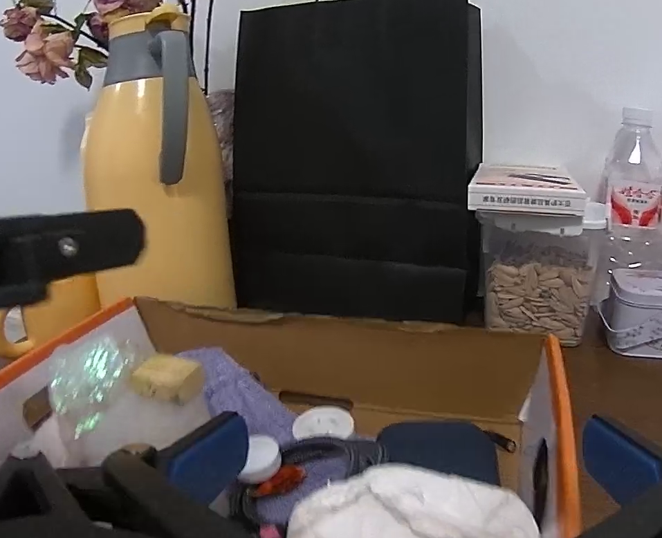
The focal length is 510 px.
<question>the depth at the open corrugated cardboard box at 347,350? (in cm)</question>
<answer>35.7 cm.</answer>
<question>How far apart are the fluffy white cloth at 416,516 and the open corrugated cardboard box at 347,350 in real space, point to point? (in cm)</question>
<answer>18.0 cm.</answer>
<question>The fluffy white cloth at 416,516 — depth? (in cm)</question>
<answer>18.3 cm.</answer>
<question>Which of point 407,474 and point 111,377 is the camera farther from?</question>
<answer>Point 111,377.</answer>
<question>What distance is point 627,6 from the camera at? (in cm)</question>
<answer>43.7 cm.</answer>
